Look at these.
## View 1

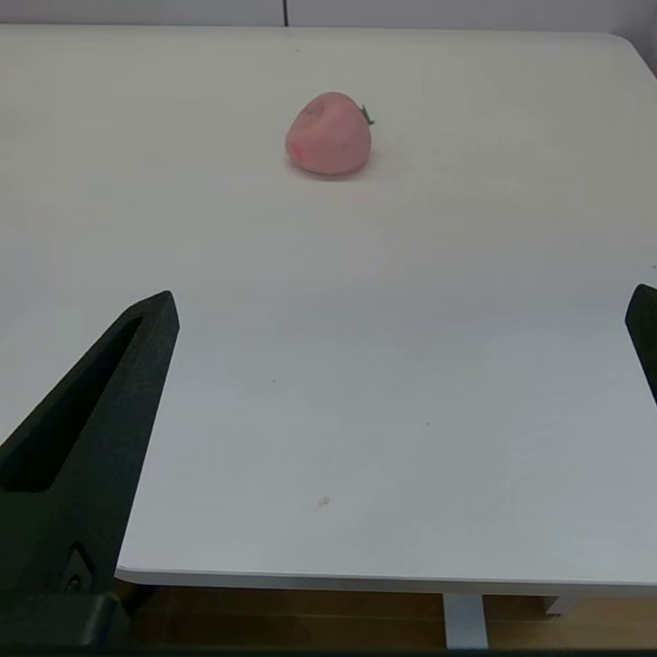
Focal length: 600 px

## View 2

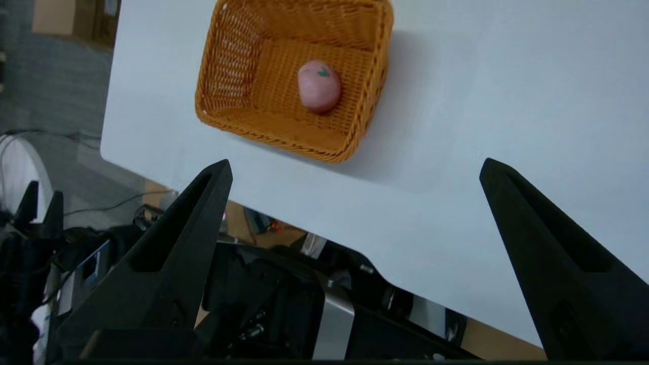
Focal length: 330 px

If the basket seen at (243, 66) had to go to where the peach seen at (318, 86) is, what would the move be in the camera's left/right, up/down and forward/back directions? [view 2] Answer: right by 10.3 cm, then down by 5.4 cm, then back by 6.8 cm
